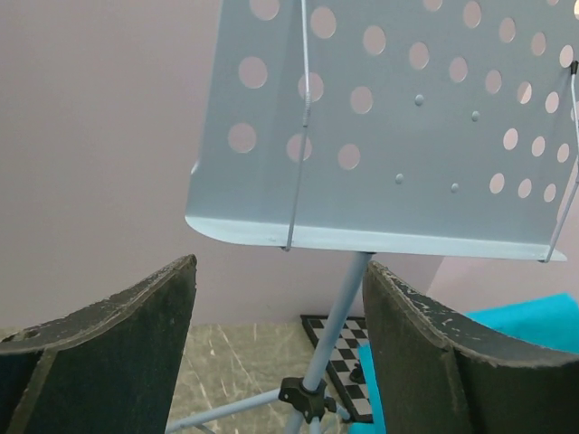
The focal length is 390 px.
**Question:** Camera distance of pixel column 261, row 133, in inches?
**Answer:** Estimated at 10.6 in.

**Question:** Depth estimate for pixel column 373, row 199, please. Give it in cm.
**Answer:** That's 32.0 cm.

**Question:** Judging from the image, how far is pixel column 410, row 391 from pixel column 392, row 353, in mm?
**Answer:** Roughly 16 mm.

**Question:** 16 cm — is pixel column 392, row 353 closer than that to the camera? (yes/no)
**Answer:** Yes

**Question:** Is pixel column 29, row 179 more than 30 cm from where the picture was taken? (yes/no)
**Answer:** Yes

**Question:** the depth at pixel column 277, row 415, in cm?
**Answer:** Maybe 70.7 cm.

